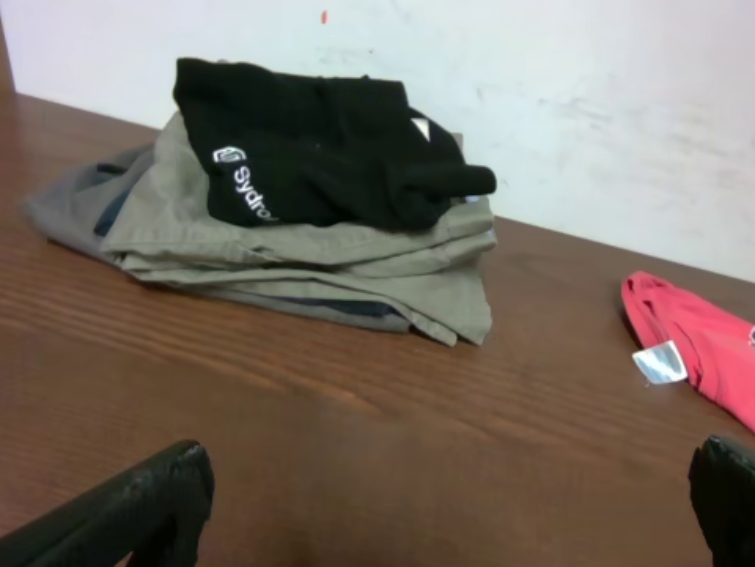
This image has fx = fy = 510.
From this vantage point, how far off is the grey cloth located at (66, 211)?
0.370 m
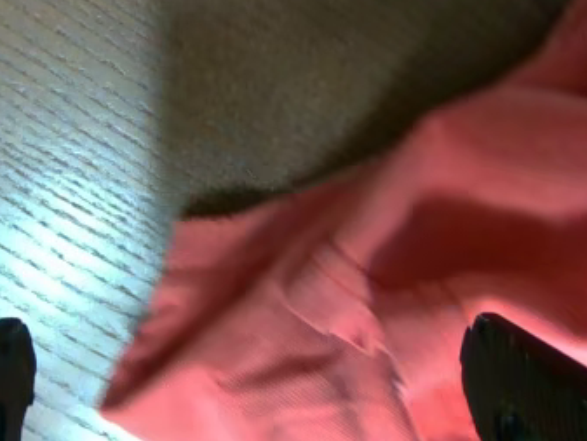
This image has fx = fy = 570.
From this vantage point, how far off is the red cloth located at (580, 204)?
0.148 m
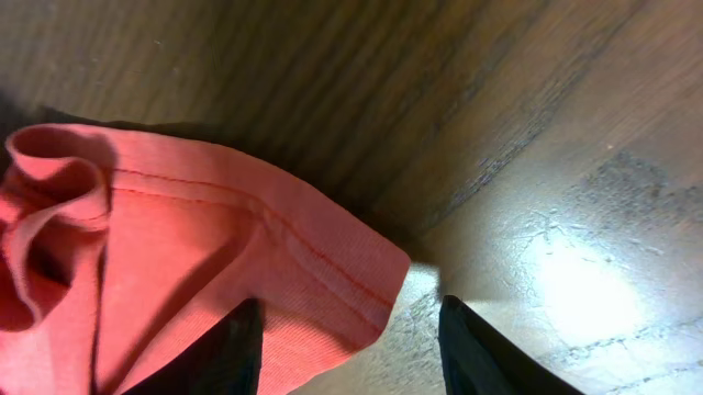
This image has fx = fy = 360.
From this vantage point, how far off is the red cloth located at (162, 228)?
0.108 m
